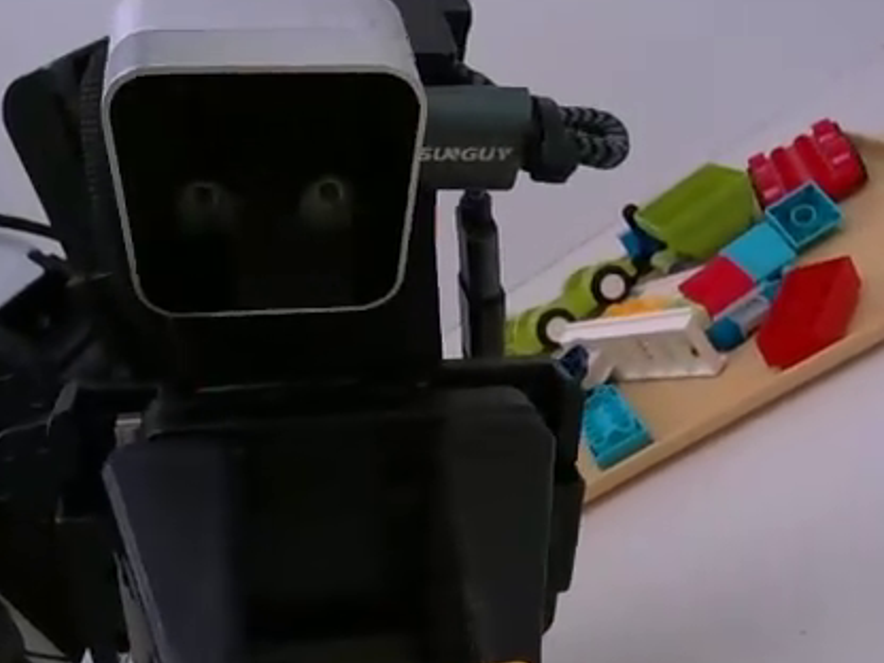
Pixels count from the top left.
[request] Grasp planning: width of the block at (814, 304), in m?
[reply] Roughly 0.039 meters
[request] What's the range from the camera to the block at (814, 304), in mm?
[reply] Roughly 423 millimeters
